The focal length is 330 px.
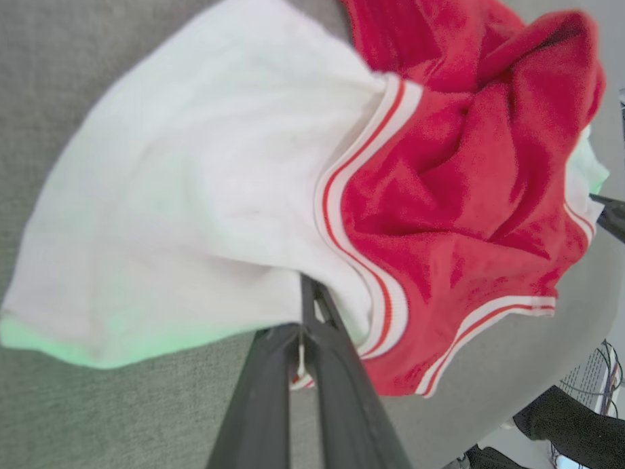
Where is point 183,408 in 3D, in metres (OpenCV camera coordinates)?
(-0.048, 0.065, 0.122)

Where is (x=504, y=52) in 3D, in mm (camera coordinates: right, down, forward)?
(96, -92, 166)

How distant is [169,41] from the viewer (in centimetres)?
10.1

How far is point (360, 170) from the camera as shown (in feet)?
0.461

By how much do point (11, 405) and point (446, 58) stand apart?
0.212 metres

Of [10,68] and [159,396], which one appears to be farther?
[159,396]

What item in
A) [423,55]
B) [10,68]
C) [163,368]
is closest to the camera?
[10,68]

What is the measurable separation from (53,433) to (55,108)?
0.101 meters

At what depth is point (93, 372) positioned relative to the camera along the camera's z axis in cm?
10.5

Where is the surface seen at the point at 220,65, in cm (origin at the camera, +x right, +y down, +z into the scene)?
(-3.1, -5.7, 11.0)

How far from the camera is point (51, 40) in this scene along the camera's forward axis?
9.5 centimetres

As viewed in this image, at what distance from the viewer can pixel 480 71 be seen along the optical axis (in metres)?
0.172

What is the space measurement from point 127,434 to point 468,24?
0.224 meters

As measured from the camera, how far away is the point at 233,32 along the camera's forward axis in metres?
0.110

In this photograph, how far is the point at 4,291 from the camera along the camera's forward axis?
0.090 meters

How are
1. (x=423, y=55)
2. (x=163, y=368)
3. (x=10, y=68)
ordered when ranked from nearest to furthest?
1. (x=10, y=68)
2. (x=163, y=368)
3. (x=423, y=55)

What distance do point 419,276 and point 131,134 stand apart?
118 mm

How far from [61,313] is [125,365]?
0.093ft

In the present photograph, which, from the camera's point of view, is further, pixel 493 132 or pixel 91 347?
pixel 493 132

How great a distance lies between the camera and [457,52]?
0.516 feet

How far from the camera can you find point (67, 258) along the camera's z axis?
3.71 inches

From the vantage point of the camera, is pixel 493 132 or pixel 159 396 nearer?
pixel 159 396

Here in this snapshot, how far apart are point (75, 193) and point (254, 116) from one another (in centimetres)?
6.2
